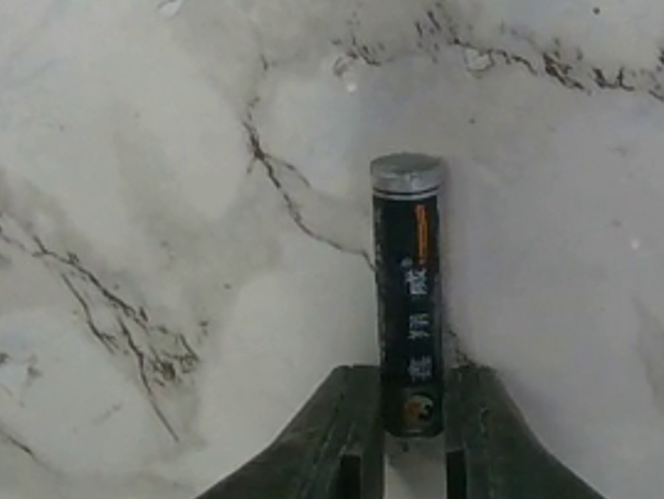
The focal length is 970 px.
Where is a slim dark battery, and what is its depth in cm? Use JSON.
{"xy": [408, 179], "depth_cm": 13.9}
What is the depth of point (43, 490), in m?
0.170
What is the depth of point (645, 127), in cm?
13.6
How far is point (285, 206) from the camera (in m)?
0.147
